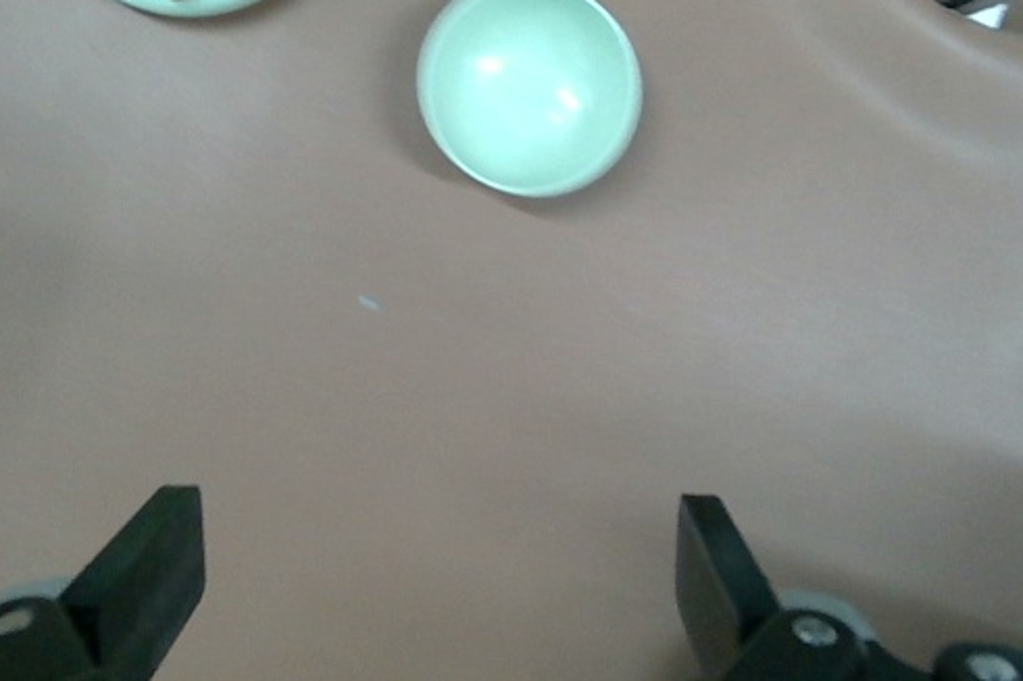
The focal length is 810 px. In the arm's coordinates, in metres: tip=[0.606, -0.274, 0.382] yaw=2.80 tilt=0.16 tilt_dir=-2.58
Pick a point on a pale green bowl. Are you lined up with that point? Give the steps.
Pale green bowl: pixel (530, 86)
Where the gripper would land: (423, 345)
Gap right in the picture ~ 0.074 m
Gap up in the picture ~ 0.172 m
Picture right, in the arm's axes = (cos(yaw), sin(yaw)) = (cos(2.80), sin(2.80)) = (-0.942, 0.335)
Picture up, in the arm's axes = (-sin(yaw), cos(yaw)) = (-0.335, -0.942)
Move = gap right * picture right + gap up * picture up = 0.074 * (-0.942, 0.335) + 0.172 * (-0.335, -0.942) = (-0.127, -0.137) m
Goal = tip + move = (0.606, -0.274) + (-0.127, -0.137) = (0.479, -0.411) m
Length of the move = sqrt((-0.127)**2 + (-0.137)**2) = 0.187 m
Lined up (within 0.02 m)? 0.187 >= 0.02, so no
